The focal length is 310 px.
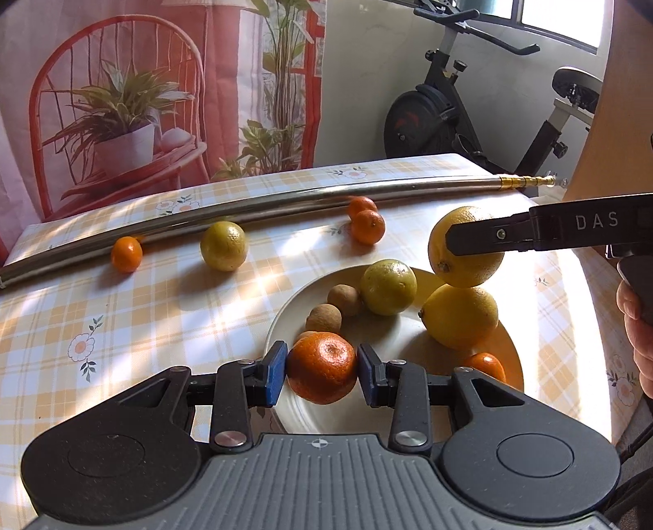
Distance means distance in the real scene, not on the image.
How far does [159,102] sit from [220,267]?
0.488 meters

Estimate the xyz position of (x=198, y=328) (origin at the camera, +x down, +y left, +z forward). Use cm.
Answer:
(5.3, 10.7, 23.8)

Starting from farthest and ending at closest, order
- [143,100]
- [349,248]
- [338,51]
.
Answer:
[338,51] > [143,100] > [349,248]

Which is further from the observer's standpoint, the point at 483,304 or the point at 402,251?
the point at 402,251

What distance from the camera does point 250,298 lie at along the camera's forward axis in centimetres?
26.9

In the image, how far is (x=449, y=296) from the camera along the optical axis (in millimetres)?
218

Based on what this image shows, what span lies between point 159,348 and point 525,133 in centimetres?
141.4

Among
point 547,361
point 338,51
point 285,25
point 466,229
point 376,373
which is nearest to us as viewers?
point 376,373

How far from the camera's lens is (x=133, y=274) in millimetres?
277

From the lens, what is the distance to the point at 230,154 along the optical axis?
77.9cm

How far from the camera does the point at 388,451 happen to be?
0.055 metres

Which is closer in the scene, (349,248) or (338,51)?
(349,248)

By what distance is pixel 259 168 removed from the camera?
2.942 feet

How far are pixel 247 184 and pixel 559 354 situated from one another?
0.461 m

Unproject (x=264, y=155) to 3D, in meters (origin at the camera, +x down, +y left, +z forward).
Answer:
(-0.337, 0.188, 0.889)

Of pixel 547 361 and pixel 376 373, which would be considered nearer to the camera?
pixel 376 373

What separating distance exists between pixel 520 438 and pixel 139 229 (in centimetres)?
36.2

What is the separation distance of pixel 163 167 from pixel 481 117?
130.4 centimetres

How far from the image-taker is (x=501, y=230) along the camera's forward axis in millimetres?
144

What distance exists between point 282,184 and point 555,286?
1.343ft

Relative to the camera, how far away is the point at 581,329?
259 millimetres

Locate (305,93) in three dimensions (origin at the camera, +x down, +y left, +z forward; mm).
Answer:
(-566, 65, 899)

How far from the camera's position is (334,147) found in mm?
1491
